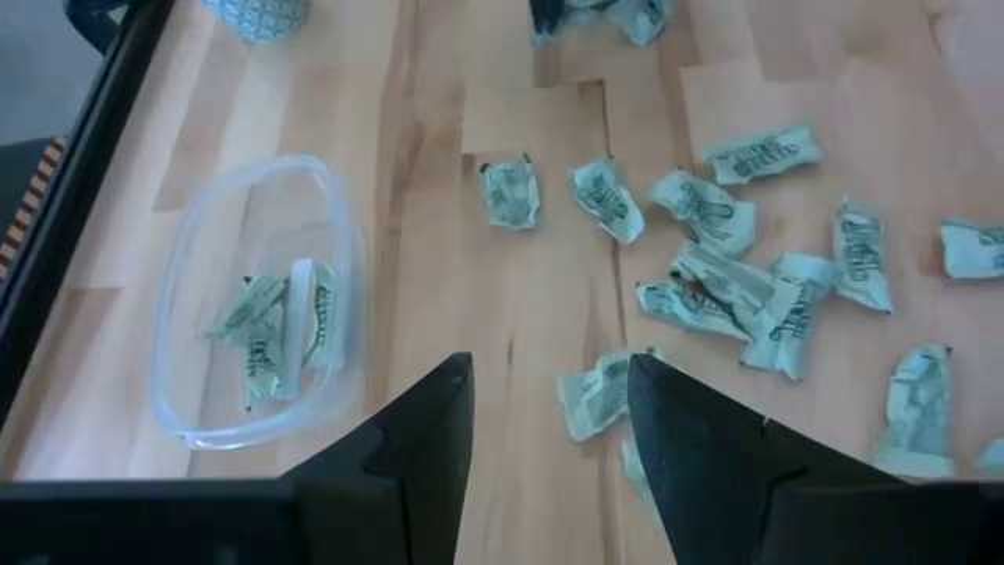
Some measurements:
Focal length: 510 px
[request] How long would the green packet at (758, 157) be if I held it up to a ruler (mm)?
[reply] About 51 mm.
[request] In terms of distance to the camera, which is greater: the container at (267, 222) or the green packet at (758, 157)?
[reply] The container.
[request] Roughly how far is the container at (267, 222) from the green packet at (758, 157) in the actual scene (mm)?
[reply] About 284 mm.
